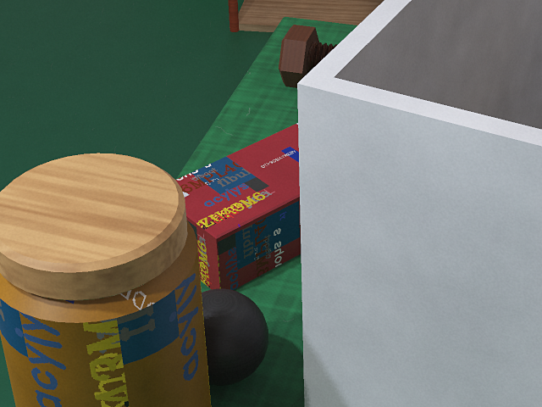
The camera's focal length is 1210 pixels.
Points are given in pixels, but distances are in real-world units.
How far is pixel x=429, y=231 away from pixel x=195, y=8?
178.0 centimetres
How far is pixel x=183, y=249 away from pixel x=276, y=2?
173.2 centimetres
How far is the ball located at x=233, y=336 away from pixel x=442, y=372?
10.5 centimetres
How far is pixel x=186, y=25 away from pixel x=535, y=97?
150.9 centimetres
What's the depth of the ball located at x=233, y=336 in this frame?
48.2 centimetres
